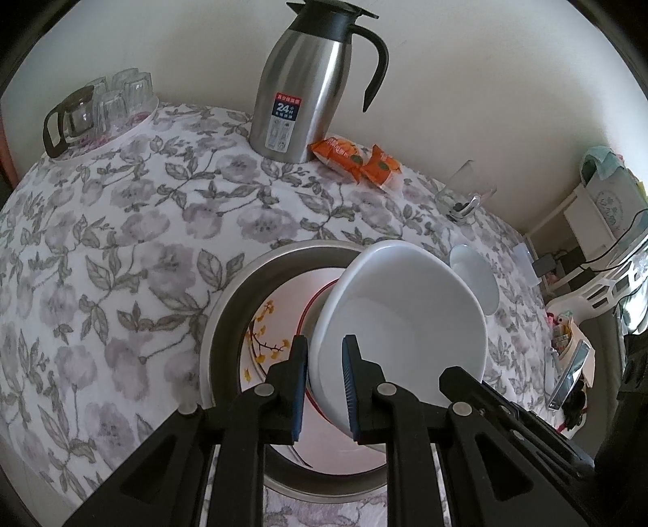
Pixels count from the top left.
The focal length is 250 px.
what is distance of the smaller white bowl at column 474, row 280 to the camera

Approx. 34.1cm

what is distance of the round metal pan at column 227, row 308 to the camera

Approx. 17.8cm

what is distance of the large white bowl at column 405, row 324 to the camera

Approx. 16.7cm

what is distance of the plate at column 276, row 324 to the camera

Approx. 20.2cm

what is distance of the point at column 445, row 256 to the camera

Approx. 38.3cm

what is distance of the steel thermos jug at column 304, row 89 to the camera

Approx. 26.1cm

